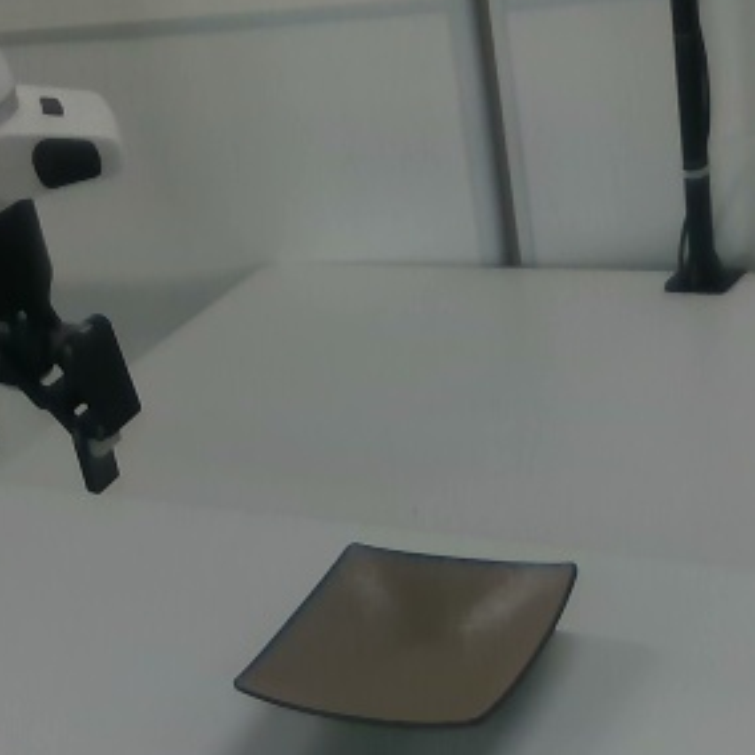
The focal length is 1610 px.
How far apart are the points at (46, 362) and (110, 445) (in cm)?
5.6
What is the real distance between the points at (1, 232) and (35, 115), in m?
0.06
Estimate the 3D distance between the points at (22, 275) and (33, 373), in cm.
5.6
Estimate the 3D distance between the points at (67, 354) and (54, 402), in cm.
3.5
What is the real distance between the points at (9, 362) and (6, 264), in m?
0.06
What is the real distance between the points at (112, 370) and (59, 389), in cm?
3.4
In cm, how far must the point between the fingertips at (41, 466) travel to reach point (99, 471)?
5.4
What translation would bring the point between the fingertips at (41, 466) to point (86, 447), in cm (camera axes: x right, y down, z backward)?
3.4, -0.6, 4.7
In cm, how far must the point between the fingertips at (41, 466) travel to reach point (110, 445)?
6.2
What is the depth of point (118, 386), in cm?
85.4
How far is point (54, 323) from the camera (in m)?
0.84
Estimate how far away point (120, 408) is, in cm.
85.7
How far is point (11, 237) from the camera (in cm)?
80.5
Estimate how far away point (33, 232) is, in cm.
81.9
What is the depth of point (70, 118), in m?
0.79
